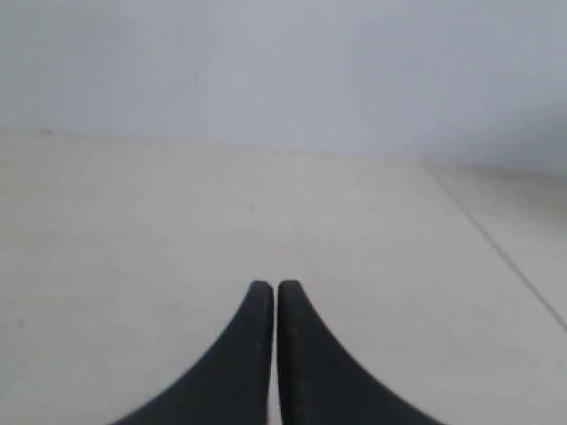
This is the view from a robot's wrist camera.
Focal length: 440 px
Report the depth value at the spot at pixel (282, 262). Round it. roughly 45 cm
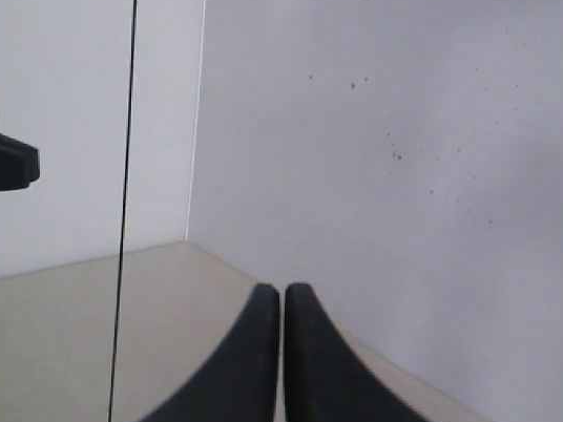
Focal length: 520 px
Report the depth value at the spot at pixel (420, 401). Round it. roughly 74 cm
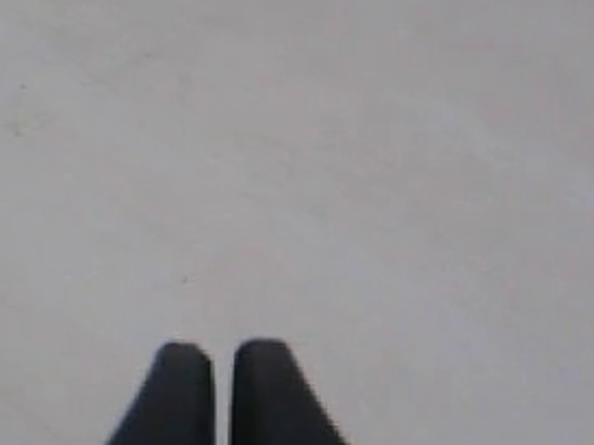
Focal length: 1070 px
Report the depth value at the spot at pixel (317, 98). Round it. roughly 43 cm
